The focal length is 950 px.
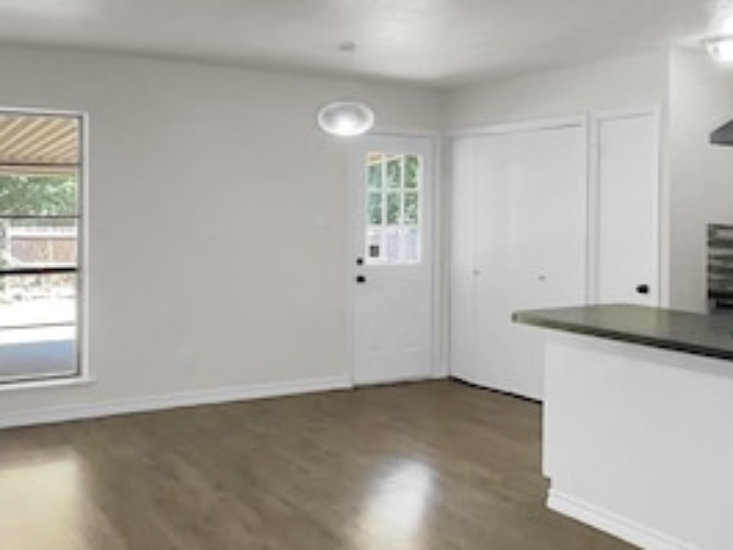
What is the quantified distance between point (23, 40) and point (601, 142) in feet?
12.6

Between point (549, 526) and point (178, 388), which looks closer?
point (549, 526)

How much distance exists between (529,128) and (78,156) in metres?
3.24

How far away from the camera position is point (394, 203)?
792 centimetres

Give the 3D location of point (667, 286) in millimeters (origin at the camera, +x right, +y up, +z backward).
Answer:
(1927, -84, -6143)

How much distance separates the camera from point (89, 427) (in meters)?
6.19

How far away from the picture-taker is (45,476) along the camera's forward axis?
4.99 metres

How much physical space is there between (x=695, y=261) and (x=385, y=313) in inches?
101

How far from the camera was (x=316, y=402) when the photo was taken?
7.04m

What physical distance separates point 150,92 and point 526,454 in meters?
3.54

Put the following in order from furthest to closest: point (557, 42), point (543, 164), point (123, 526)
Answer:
1. point (543, 164)
2. point (557, 42)
3. point (123, 526)

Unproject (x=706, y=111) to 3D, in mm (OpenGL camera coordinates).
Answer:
(2191, 1035, -6286)

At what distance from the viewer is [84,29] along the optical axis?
5.56 m

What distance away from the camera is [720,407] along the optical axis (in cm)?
363

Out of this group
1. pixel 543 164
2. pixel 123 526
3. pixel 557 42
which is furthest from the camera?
pixel 543 164

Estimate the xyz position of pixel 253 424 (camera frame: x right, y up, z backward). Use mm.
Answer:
(-756, -1003, -6267)

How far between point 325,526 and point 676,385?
1633 millimetres

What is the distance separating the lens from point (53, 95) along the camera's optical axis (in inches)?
248

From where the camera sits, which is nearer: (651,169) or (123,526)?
(123,526)

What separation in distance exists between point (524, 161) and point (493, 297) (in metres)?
1.09

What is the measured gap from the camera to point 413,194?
8.01 metres

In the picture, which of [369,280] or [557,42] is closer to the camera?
[557,42]

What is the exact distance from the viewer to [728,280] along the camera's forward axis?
21.3 ft
